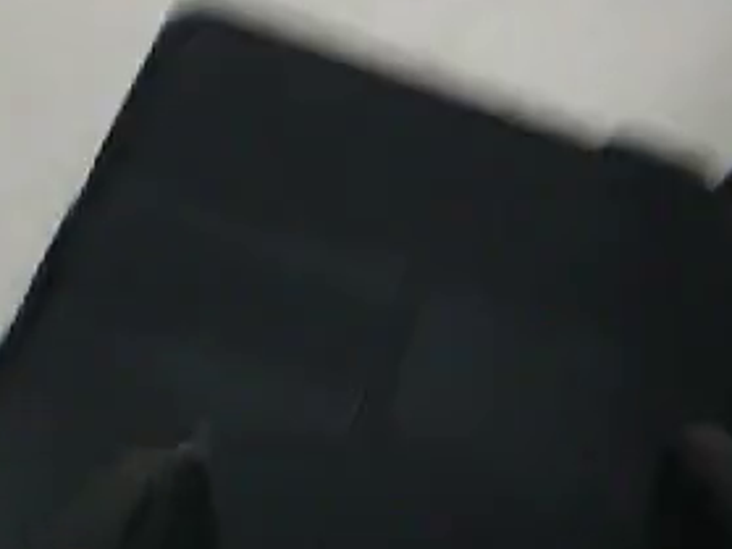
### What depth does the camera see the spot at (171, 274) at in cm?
Depth: 29.2 cm.

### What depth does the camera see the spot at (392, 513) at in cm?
Depth: 27.2 cm.

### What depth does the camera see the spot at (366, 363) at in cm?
Depth: 28.5 cm.

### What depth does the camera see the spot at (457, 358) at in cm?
Depth: 28.8 cm.

